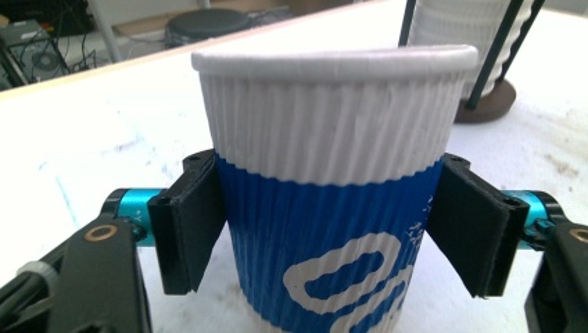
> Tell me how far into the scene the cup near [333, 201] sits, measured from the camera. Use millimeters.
about 65 mm
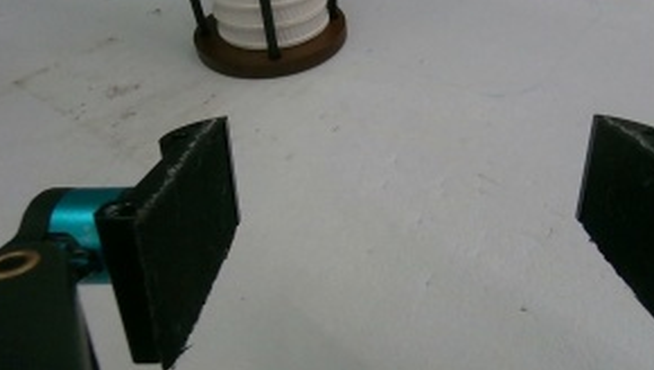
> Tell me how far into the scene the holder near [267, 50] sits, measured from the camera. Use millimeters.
about 318 mm
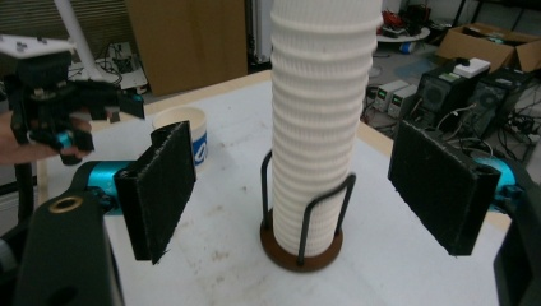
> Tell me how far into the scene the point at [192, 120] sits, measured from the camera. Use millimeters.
about 425 mm
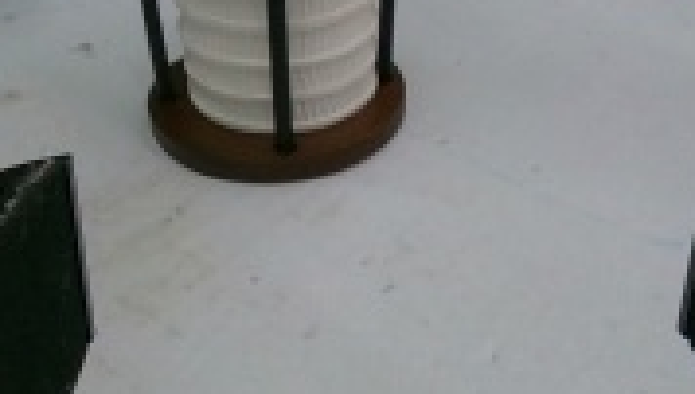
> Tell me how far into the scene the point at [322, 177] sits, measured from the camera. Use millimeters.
about 324 mm
